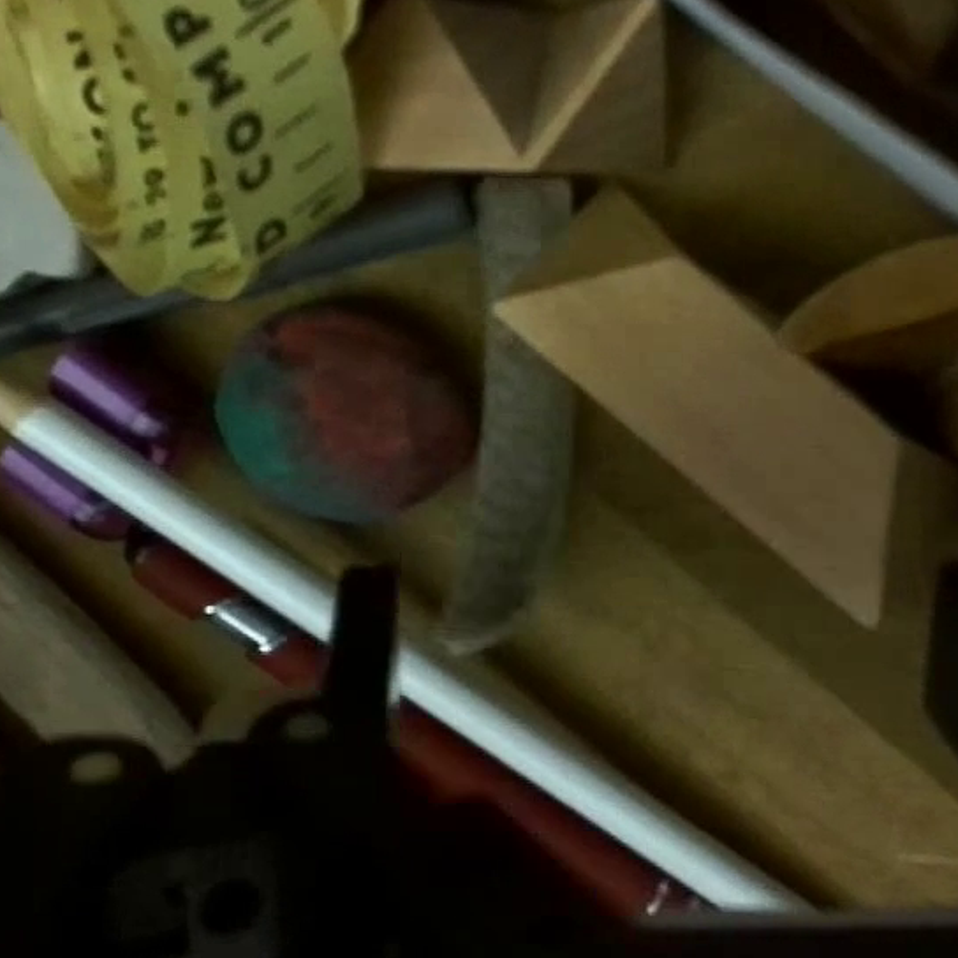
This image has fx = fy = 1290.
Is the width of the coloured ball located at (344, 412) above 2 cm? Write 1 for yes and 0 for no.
1
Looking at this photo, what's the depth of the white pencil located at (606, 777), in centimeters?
about 18.9 cm
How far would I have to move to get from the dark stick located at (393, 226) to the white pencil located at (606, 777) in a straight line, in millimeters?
about 85 mm
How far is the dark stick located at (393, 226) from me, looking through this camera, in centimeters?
about 17.4 cm
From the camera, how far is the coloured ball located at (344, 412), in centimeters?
about 17.8 cm
